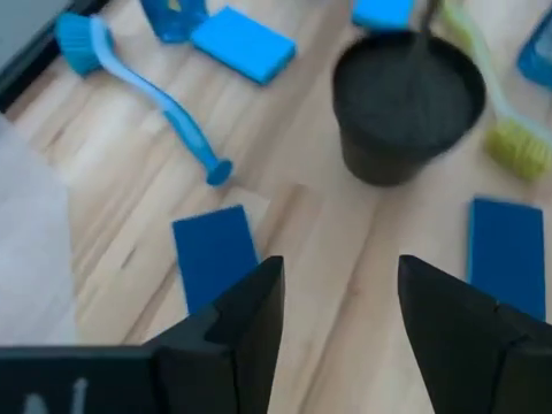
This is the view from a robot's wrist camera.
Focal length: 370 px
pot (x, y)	(409, 104)
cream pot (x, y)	Not in view
